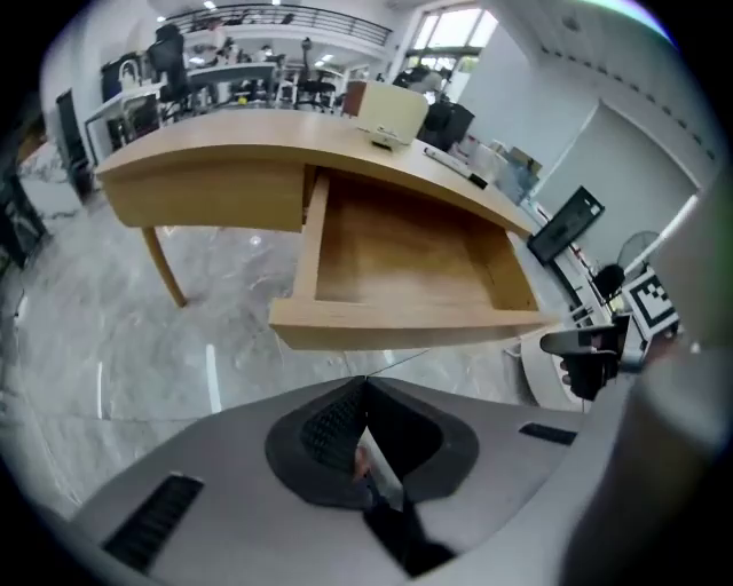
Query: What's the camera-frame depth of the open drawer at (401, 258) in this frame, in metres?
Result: approx. 0.245 metres
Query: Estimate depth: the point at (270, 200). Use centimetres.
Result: approx. 19.9 centimetres
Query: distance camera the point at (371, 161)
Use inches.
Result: approx. 5.8 inches
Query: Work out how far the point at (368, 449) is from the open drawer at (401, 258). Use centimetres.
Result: approx. 48.5 centimetres
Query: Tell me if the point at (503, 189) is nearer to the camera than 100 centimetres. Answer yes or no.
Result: no
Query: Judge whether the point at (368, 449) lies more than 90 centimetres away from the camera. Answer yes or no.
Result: no
